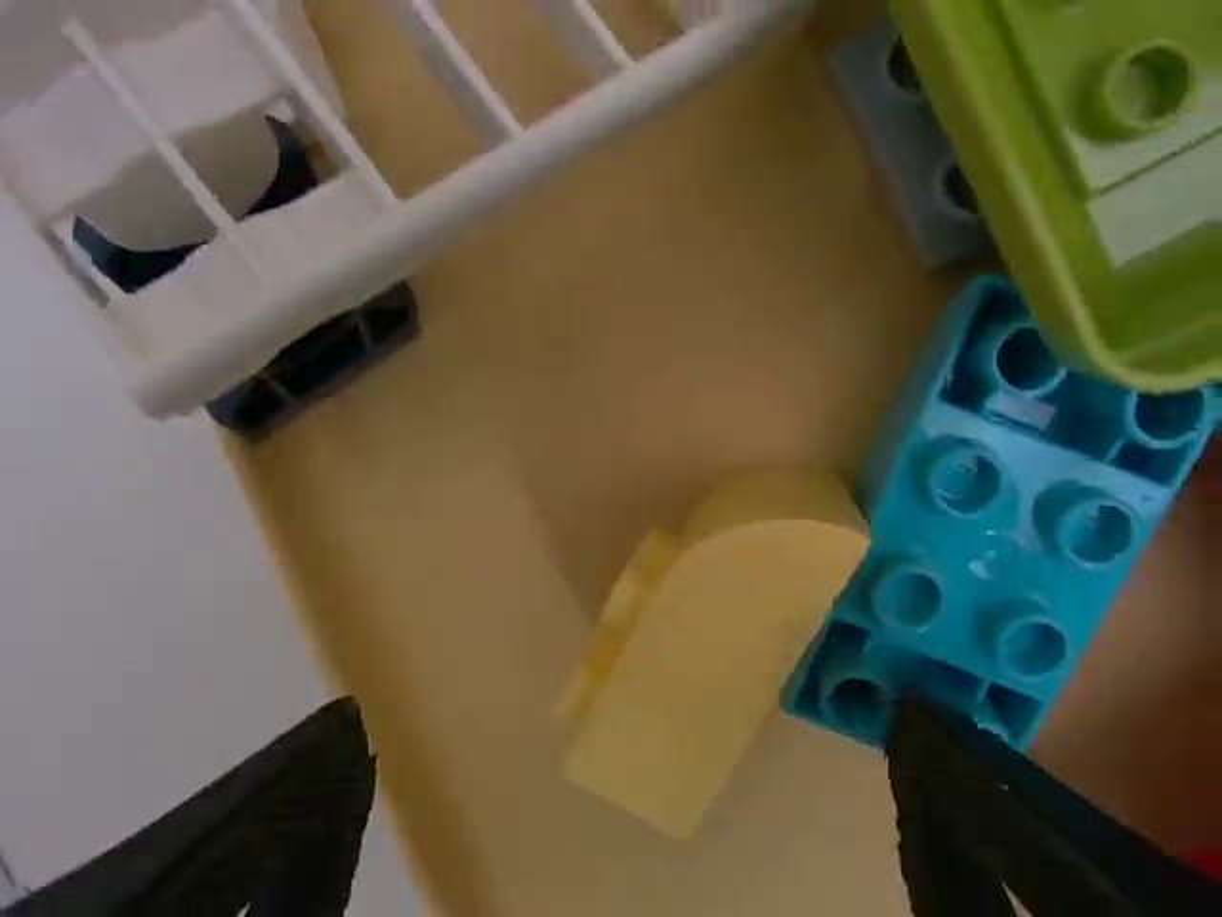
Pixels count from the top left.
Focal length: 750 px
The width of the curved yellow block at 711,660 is 1.0 inches.
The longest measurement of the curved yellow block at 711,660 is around 2.2 inches.
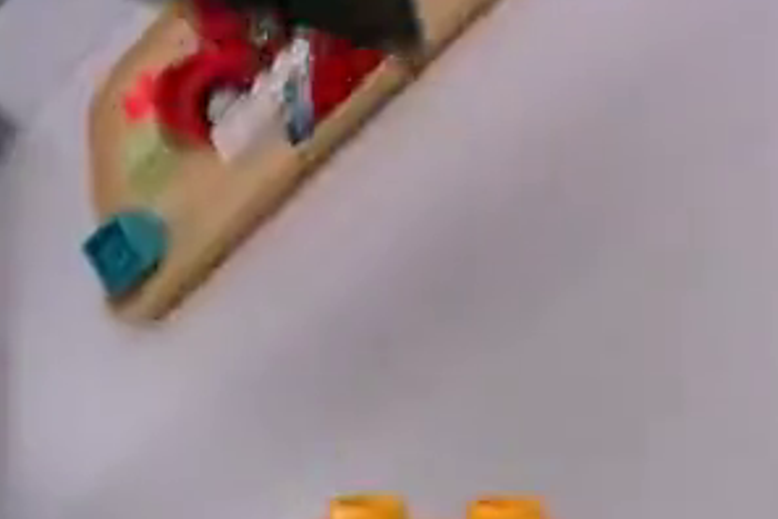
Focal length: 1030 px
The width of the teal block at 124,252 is 1.7 inches.
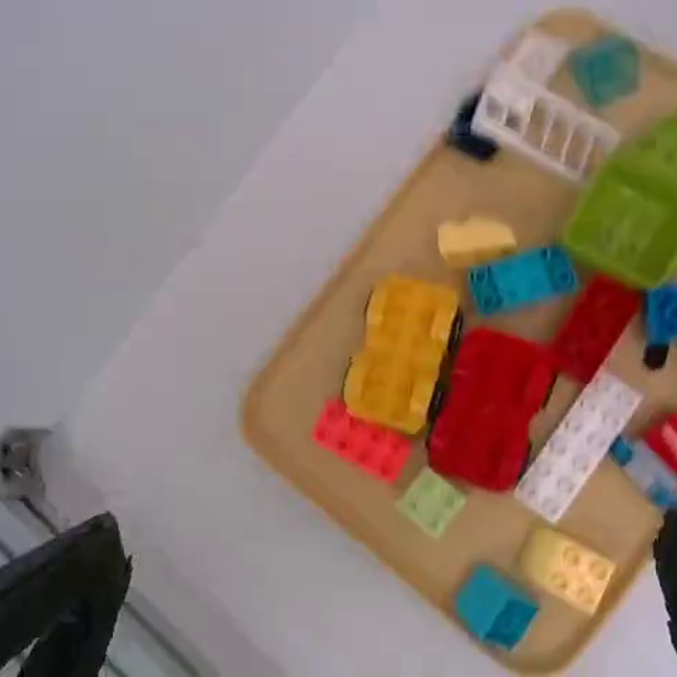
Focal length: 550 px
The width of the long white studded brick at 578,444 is 1.3 inches.
